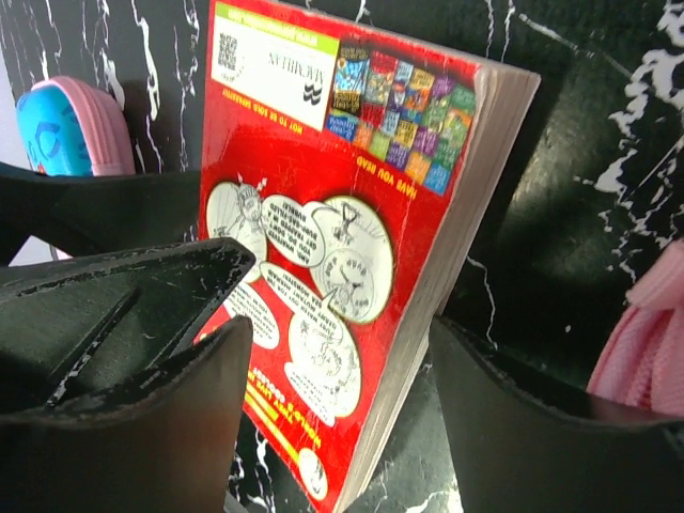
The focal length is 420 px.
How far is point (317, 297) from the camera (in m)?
0.16
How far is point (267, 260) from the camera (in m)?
0.18
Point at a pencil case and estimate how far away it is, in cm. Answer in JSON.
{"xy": [64, 129], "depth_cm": 23.9}
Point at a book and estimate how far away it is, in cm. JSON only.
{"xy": [342, 214], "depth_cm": 14.1}
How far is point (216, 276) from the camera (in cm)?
13.5
